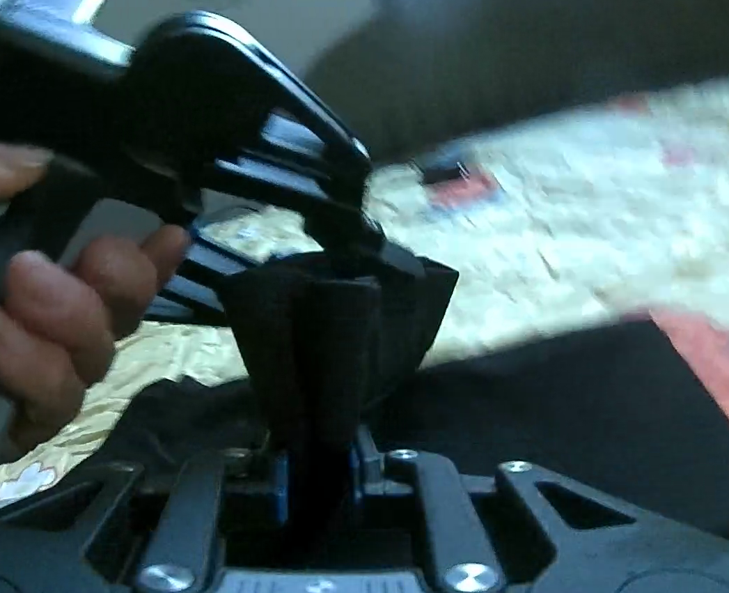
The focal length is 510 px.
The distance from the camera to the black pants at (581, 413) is twenty centimetres.
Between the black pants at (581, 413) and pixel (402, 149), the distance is one hundred eight centimetres.
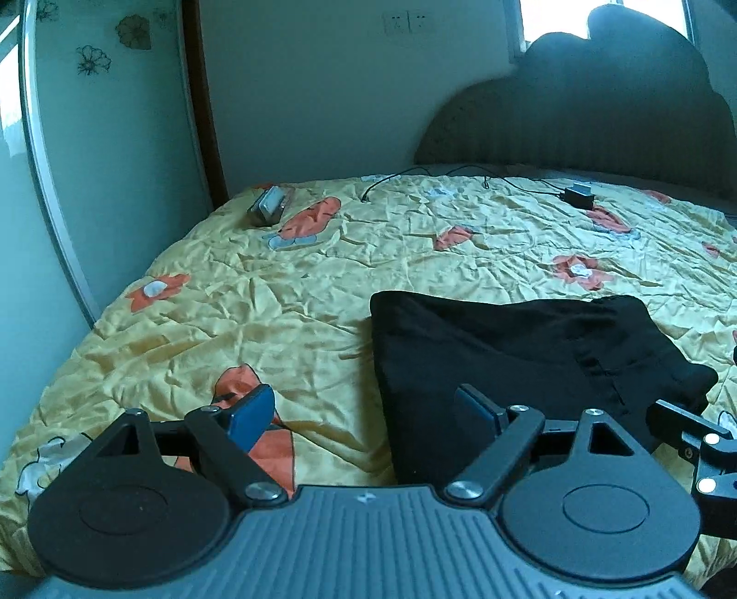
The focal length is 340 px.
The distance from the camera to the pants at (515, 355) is twenty-seven centimetres.
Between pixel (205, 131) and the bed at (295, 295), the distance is one hundred seven centimetres.
